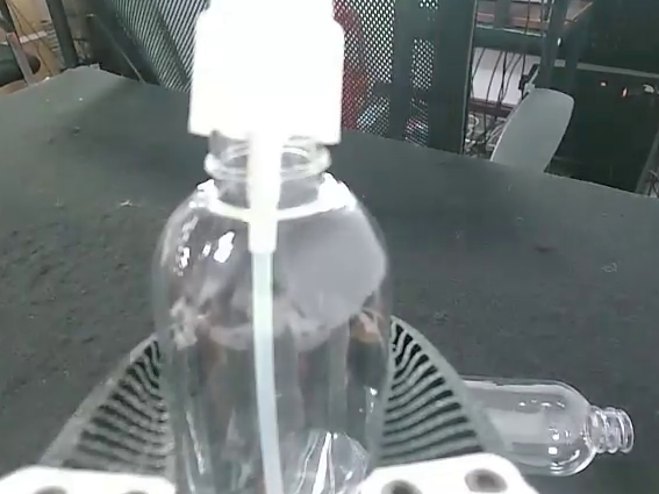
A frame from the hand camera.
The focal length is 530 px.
Q: Please tell me the depth of the uncapped bottle at (537, 422) as seen from the camera. (Unit: centimeters) Answer in a sentence.
A: By my estimate, the uncapped bottle at (537, 422) is 24.7 centimeters from the camera.
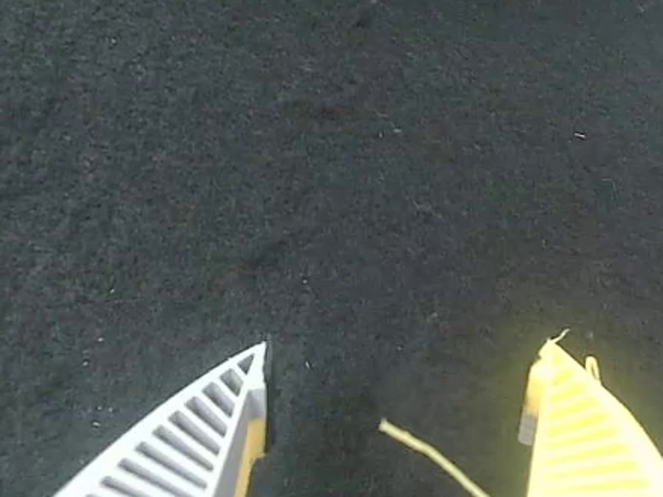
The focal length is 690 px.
Q: Please tell me the depth of the spot at (556, 337) as seen from the camera. (Unit: centimeters) Answer in a sentence.
A: By my estimate, the spot at (556, 337) is 20.1 centimeters from the camera.
